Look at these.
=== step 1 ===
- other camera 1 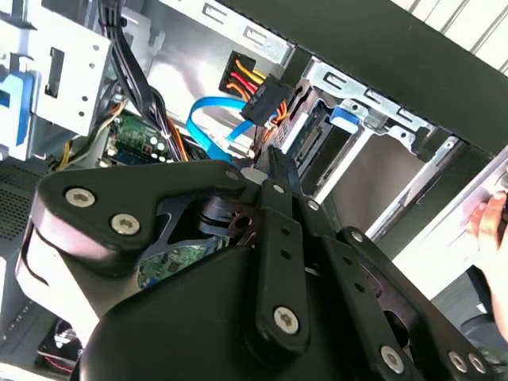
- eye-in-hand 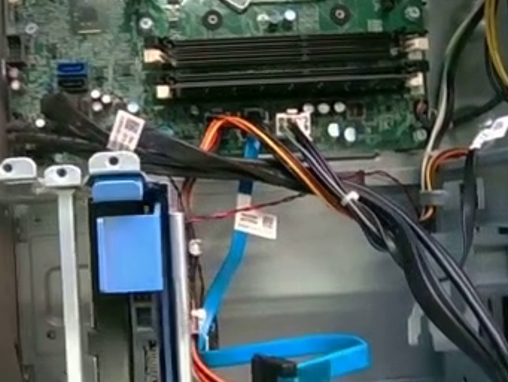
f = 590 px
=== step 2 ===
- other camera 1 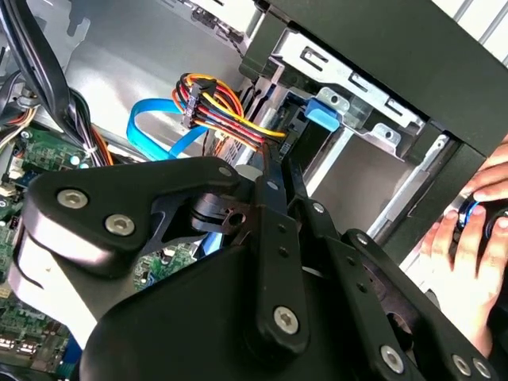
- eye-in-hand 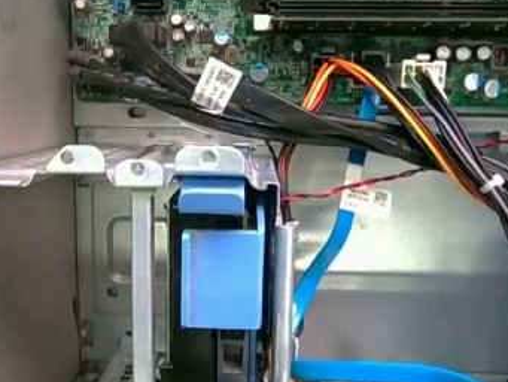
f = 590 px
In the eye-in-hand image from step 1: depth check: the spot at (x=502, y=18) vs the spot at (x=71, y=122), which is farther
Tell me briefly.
It would be the spot at (x=502, y=18).

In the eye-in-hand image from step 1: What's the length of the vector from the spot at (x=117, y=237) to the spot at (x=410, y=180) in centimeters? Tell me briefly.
21 centimetres

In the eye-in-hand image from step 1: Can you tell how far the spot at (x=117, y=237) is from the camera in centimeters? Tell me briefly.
Around 20 centimetres.

